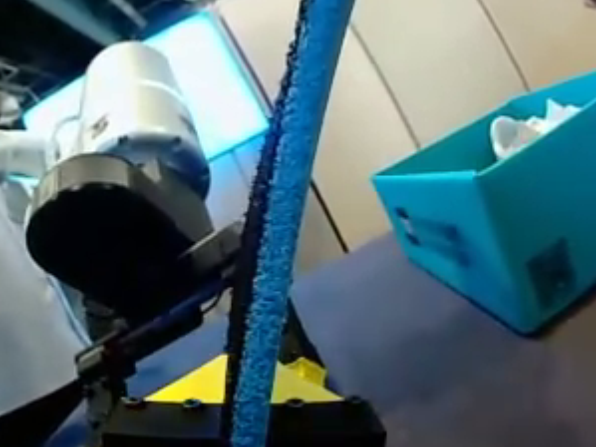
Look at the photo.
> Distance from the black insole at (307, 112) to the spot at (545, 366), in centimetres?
That's roughly 28.8 cm.
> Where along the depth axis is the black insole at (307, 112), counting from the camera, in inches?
About 2.4 in from the camera.
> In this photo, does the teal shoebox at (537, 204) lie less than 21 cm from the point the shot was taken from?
no
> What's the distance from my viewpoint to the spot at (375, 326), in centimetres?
I'd say 47.8 cm.
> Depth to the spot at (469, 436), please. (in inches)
Close to 9.3 in.
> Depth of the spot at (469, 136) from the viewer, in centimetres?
63.5 cm, roughly.
